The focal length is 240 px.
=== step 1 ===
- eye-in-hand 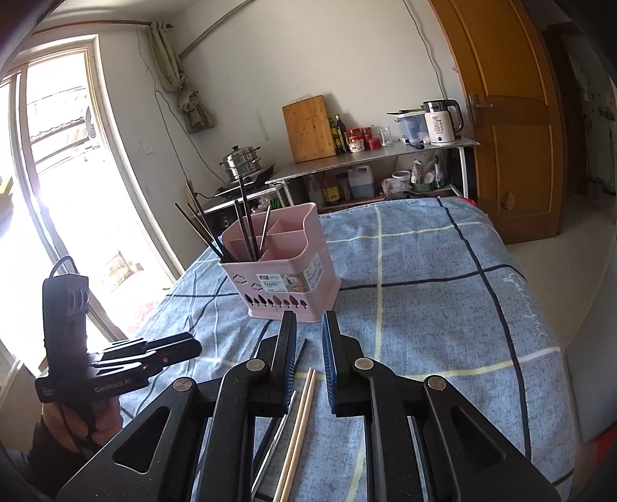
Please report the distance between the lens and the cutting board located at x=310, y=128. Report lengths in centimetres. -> Close to 143.1cm.
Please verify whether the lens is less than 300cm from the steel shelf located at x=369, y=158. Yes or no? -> Yes
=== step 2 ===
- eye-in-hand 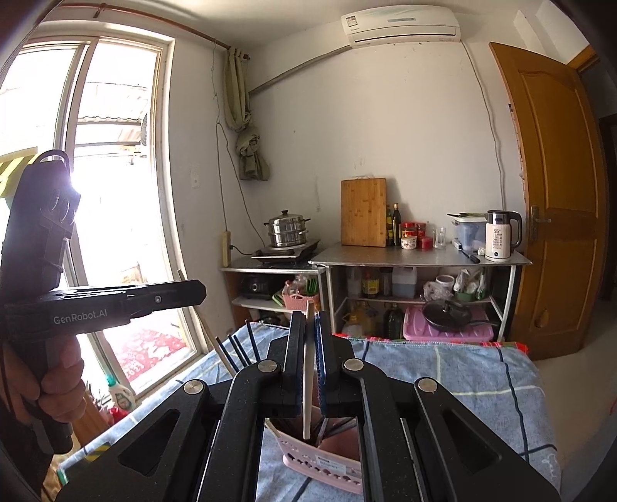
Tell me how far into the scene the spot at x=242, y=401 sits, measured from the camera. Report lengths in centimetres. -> Around 6.1cm.
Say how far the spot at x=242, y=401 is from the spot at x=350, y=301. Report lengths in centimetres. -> It comes to 158.3cm.
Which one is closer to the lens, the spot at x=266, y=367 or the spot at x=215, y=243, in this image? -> Going with the spot at x=266, y=367.
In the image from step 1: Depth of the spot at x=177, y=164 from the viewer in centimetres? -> 139.5cm or so.
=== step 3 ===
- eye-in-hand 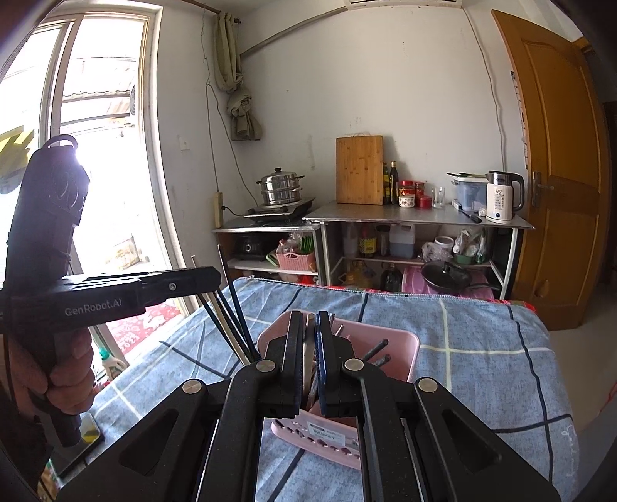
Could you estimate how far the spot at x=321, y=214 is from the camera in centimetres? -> It's roughly 128.8cm from the lens.
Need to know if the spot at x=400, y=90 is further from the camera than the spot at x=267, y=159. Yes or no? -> No
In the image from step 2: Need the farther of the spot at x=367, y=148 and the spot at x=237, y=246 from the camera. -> The spot at x=237, y=246, by depth.
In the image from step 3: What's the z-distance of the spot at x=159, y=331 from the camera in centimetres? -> 143.7cm or so.
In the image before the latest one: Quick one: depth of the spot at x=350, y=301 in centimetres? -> That's 159.2cm.
